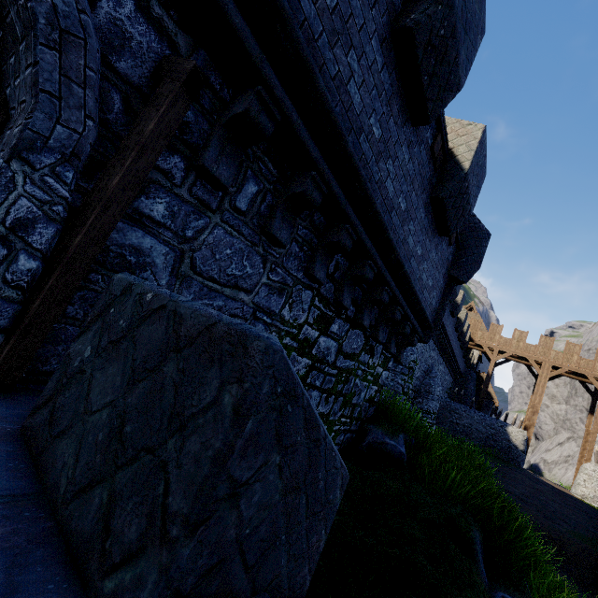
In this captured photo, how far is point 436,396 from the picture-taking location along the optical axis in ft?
76.9

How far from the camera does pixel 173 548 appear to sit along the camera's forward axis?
88 centimetres

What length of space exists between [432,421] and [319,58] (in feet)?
83.2

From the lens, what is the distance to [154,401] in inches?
45.5

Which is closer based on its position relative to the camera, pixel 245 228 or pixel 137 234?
pixel 137 234

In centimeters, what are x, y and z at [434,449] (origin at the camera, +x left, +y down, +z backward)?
(-327, 366, -725)

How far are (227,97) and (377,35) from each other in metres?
2.03

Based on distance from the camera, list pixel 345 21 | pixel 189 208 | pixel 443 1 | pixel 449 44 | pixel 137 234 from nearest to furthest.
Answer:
pixel 137 234, pixel 189 208, pixel 345 21, pixel 443 1, pixel 449 44

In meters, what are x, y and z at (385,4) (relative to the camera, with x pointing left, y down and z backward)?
(-0.97, -3.31, -3.36)

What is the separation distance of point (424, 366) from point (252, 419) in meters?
24.6

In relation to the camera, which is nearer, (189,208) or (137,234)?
(137,234)

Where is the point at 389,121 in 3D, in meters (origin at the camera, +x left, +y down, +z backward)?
(-1.21, -2.38, -4.02)

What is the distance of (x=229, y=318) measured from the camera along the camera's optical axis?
1.19 m

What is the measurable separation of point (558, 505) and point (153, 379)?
24.0 meters

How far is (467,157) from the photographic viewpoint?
19.0ft

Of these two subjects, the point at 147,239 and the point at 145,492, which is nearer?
the point at 145,492

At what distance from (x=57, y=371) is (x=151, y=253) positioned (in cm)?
116

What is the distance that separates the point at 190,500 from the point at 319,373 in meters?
4.33

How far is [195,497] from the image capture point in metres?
0.91

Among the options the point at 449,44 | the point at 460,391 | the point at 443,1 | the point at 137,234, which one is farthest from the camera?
the point at 460,391

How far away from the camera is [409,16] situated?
3.45 metres

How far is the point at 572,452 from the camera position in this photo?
47.0 meters

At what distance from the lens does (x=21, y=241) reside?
1.72m
